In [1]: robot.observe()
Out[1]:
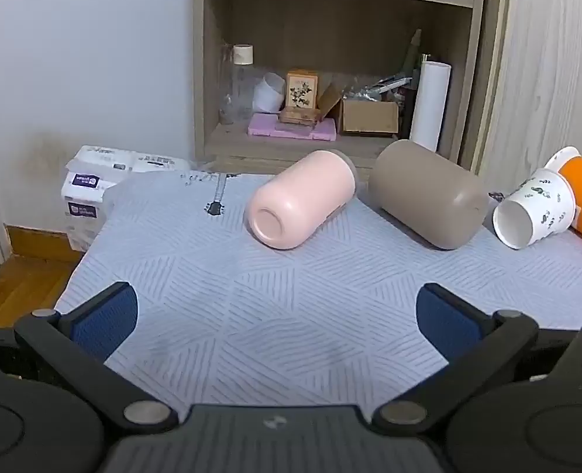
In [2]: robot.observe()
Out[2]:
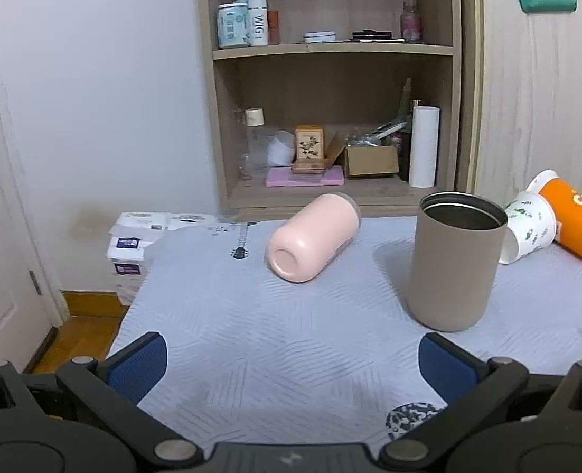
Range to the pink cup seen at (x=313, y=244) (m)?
0.38 metres.
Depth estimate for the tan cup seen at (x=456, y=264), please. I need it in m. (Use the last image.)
0.28 metres.
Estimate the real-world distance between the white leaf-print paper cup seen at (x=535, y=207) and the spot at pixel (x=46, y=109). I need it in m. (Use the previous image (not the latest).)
1.24 metres.
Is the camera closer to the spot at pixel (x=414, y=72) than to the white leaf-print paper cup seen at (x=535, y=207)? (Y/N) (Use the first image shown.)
N.
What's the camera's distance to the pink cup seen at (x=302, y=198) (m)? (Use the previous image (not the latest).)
0.36 metres.
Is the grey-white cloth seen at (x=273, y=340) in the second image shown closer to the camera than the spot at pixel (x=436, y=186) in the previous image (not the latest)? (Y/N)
Y.
